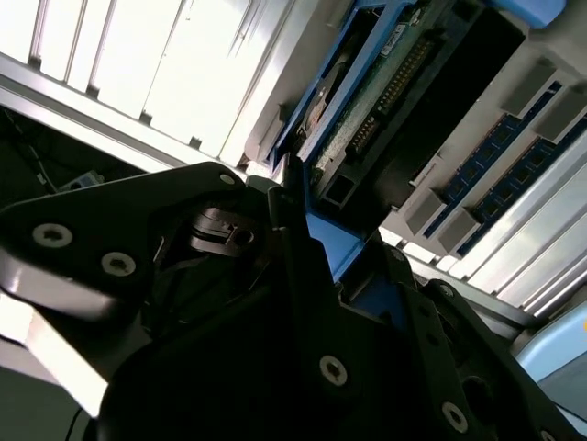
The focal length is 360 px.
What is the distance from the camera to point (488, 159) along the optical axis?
0.850ft

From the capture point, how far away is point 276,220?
10.4 centimetres

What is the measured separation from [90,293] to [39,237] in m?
0.015

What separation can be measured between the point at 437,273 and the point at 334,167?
25.7 cm

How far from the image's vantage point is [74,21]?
23.6 cm

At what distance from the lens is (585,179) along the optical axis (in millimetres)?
299

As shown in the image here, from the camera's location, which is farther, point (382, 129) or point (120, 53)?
point (120, 53)

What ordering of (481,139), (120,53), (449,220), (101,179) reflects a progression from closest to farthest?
(120,53), (481,139), (449,220), (101,179)

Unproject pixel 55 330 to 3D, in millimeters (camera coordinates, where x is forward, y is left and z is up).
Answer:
(62, 41, -19)

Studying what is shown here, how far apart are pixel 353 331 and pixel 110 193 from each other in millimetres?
65

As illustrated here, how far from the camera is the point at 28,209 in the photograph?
0.069m

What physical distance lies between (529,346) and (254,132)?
0.337 metres

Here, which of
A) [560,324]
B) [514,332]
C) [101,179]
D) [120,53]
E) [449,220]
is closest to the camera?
[120,53]

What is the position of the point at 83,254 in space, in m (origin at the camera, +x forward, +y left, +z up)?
(0.066, 0.038, -0.007)

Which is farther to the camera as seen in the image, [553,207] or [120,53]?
[553,207]

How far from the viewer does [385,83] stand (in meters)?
0.120

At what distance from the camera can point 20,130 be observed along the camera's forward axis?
1092 mm

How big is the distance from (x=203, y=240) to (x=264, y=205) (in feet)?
0.079

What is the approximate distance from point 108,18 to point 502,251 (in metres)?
0.367

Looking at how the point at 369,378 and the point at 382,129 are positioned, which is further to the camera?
the point at 382,129

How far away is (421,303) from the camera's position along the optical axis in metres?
0.098

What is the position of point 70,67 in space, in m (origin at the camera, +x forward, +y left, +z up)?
(0.250, 0.155, 0.105)

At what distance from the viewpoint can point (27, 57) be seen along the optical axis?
0.807 ft
